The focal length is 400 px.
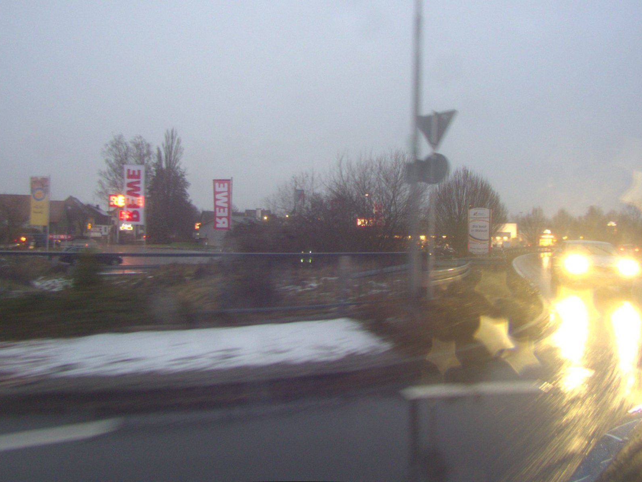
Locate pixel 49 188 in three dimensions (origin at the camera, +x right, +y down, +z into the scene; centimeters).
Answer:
(-2323, -435, 3270)

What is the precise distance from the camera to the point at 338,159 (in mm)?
21380

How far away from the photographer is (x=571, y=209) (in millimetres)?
72302

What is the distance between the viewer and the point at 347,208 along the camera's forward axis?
2154 centimetres

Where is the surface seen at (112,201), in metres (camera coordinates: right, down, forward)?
(-25.97, -4.78, 48.02)

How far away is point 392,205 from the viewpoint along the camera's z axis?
2355 centimetres

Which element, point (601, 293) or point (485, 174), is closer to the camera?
point (601, 293)

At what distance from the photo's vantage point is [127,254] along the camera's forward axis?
573cm

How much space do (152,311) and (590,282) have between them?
51.2 feet

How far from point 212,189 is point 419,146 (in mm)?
27743

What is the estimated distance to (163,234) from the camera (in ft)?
238

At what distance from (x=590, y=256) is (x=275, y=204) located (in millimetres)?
13887

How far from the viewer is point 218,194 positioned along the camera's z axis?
31819 millimetres

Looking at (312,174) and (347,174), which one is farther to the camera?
(312,174)

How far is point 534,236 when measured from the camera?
6394 cm

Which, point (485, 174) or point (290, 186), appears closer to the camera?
point (290, 186)

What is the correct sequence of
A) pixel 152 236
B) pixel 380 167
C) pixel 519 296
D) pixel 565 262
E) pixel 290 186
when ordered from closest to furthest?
pixel 519 296 → pixel 565 262 → pixel 380 167 → pixel 290 186 → pixel 152 236

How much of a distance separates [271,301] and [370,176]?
11.3 metres

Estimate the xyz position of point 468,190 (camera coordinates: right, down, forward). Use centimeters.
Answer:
(1207, -400, 3347)

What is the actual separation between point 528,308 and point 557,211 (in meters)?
76.6

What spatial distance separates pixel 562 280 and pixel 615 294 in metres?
1.48

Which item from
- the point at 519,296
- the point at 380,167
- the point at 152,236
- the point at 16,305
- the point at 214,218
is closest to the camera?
the point at 16,305

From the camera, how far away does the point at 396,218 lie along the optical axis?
21.1m
